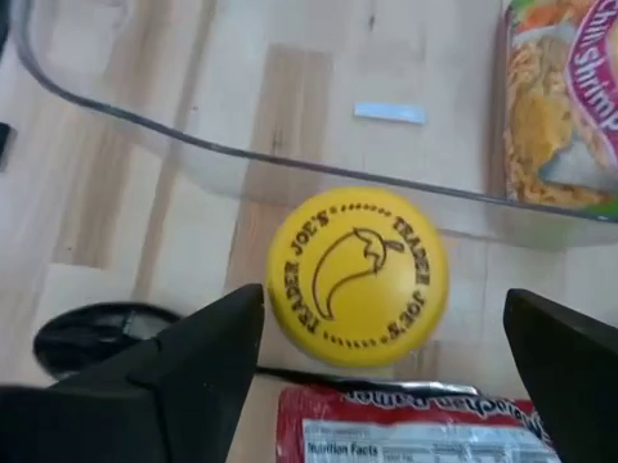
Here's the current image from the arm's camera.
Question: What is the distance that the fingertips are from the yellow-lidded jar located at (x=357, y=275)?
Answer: around 11 millimetres

